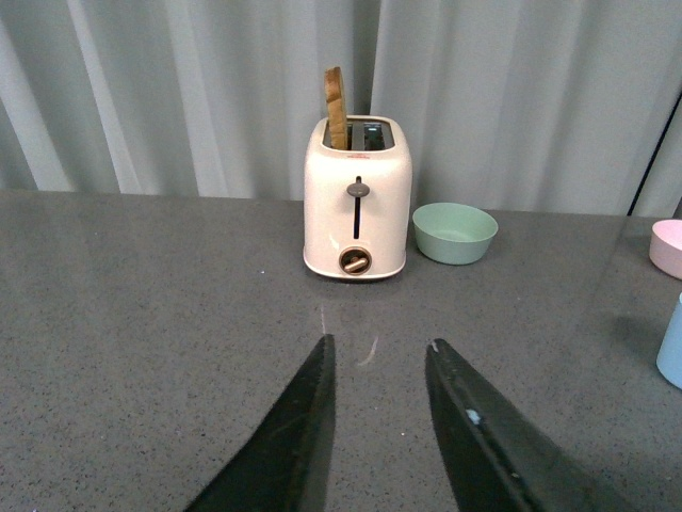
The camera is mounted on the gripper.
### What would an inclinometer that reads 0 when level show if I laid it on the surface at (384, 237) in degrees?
88°.

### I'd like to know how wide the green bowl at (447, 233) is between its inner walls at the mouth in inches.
4.9 inches.

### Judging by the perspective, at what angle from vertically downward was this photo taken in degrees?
59°.

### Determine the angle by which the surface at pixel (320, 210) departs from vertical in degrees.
1°.

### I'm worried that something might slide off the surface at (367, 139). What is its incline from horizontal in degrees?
2°.

